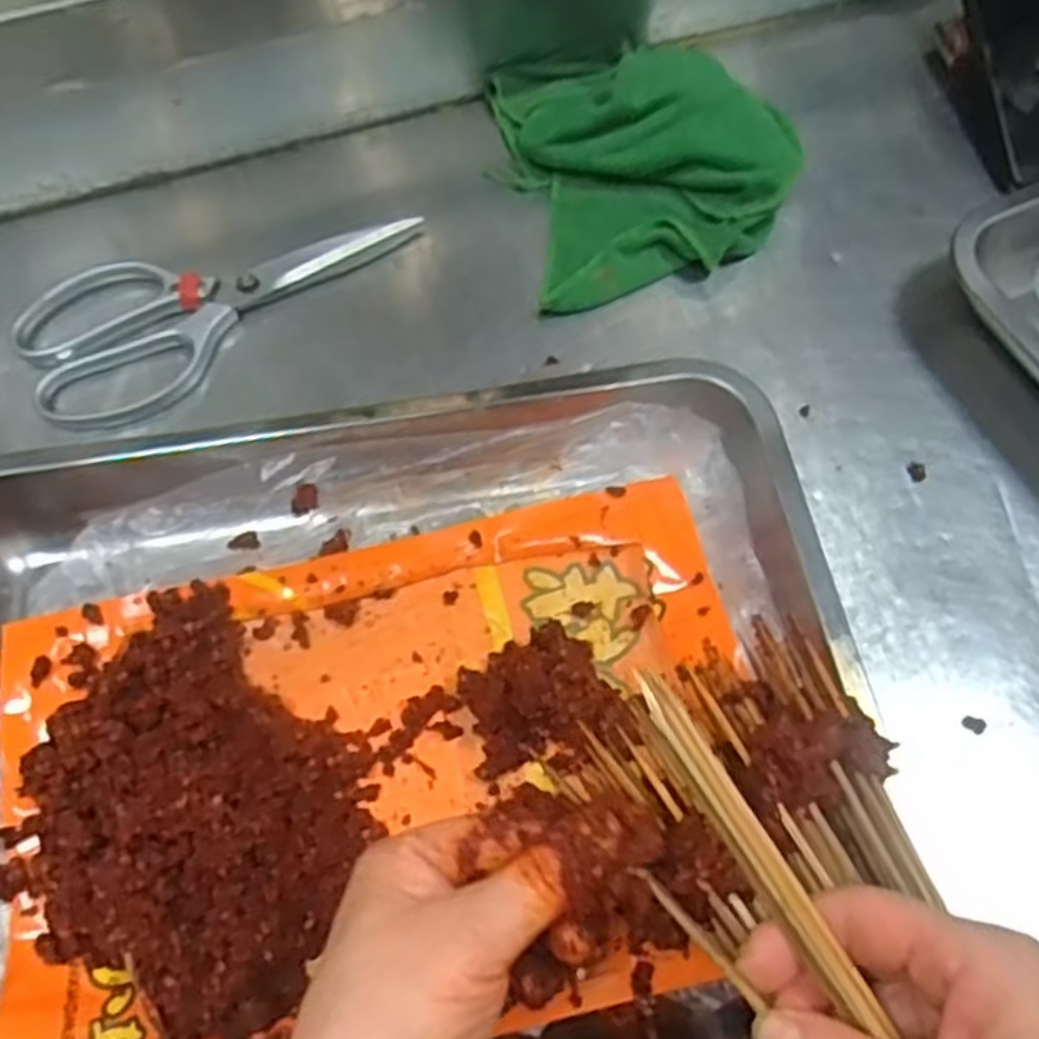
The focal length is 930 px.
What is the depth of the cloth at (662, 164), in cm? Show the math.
Edge pixels: (509, 185), (783, 114)
Actual size across the view ~ 16.5 cm
Apparent size = sqrt((783 - 509)**2 + (185 - 114)**2) = 283 px
Distance = focal length * actual size / apparent size = 930 * 16.5 / 283 = 54.2 cm
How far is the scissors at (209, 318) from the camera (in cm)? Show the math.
Edge pixels: (41, 378), (424, 222)
Actual size across the view ~ 22.4 cm
Apparent size = sqrt((424 - 41)**2 + (378 - 222)**2) = 414 px
Distance = focal length * actual size / apparent size = 930 * 22.4 / 414 = 50.3 cm
